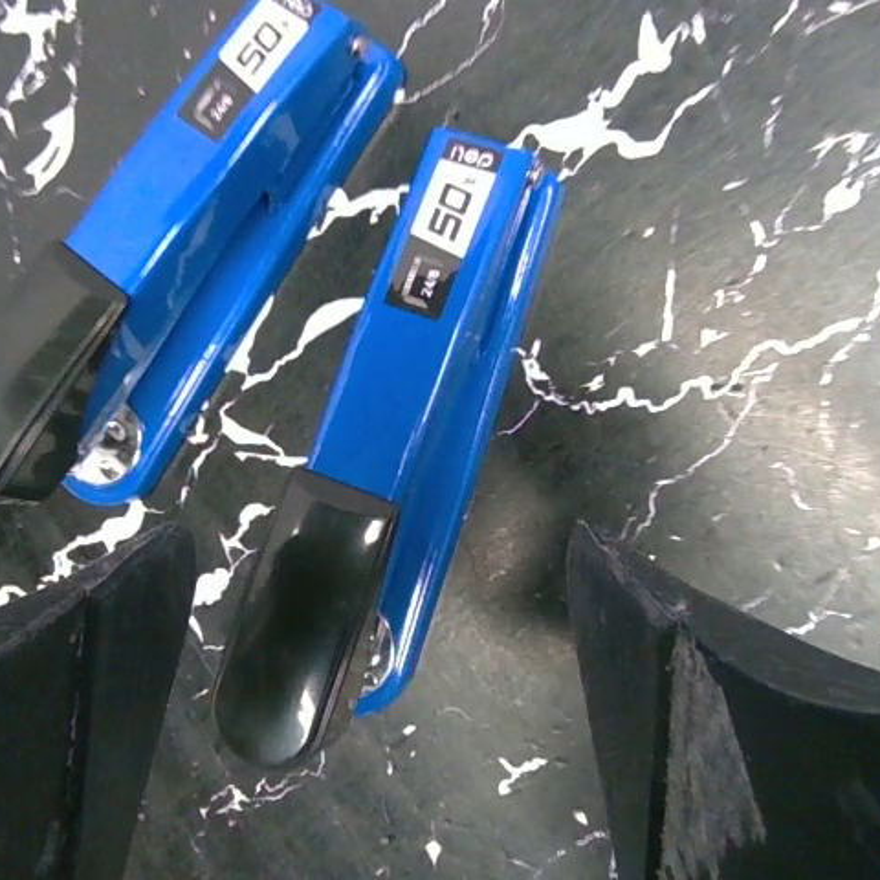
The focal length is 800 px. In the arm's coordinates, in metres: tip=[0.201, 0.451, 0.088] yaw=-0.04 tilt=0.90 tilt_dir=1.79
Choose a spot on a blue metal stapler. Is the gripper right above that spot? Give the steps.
Blue metal stapler: pixel (338, 604)
Where the gripper would land: (414, 527)
Offset right in the picture ≈ -0.011 m
Offset up in the picture ≈ -0.014 m
Picture right, in the arm's axes = (cos(yaw), sin(yaw)) = (cos(-0.04), sin(-0.04)) = (0.999, -0.040)
Picture up, in the arm's axes = (-sin(yaw), cos(yaw)) = (0.040, 0.999)
Move = offset right × picture right + offset up × picture up = -0.011 × (0.999, -0.040) + (-0.014) × (0.040, 0.999) = (-0.012, -0.014) m
Target = tip + move = (0.201, 0.451) + (-0.012, -0.014) = (0.189, 0.437) m
Length of the move = √((-0.012)² + (-0.014)²) = 0.018 m
Lined up (within 0.02 m)? 0.018 < 0.02, so yes
